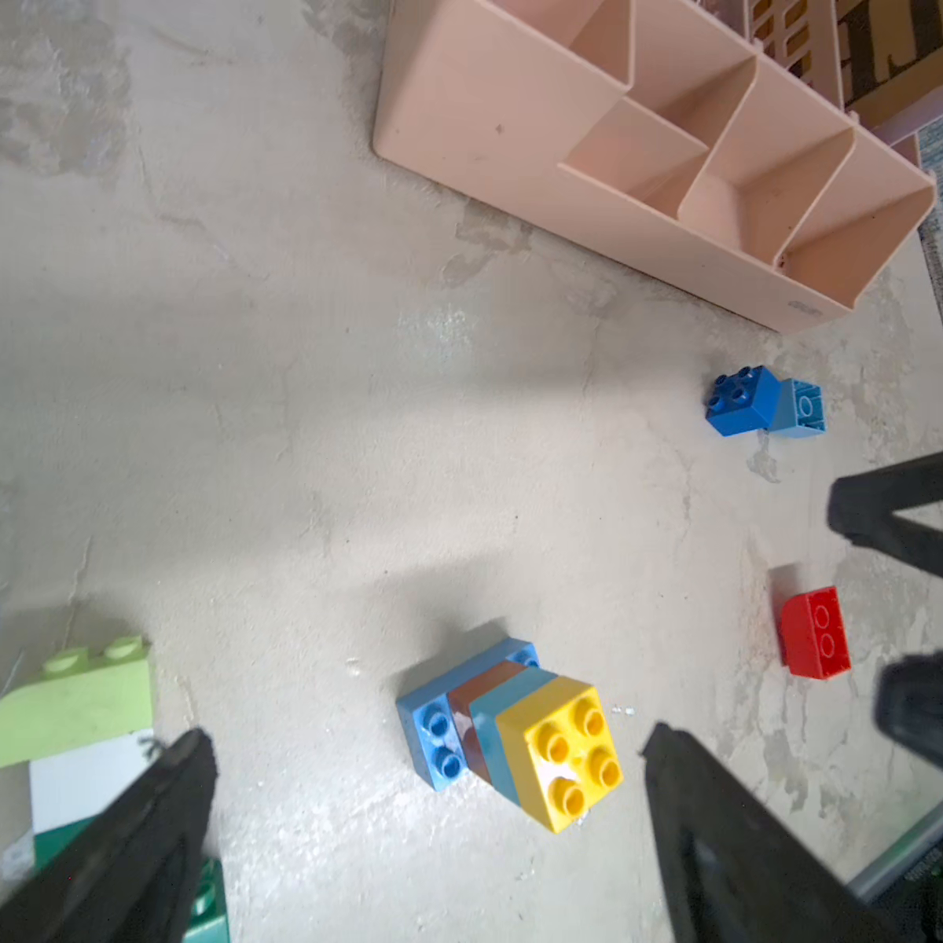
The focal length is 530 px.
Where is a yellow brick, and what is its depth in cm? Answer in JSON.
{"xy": [554, 728], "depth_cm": 17.1}
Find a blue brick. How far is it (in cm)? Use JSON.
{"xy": [743, 401], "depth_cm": 31.8}
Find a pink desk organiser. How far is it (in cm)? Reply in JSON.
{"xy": [658, 171], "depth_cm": 27.6}
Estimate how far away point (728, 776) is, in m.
0.08
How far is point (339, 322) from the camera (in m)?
0.24
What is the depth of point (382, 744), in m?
0.22
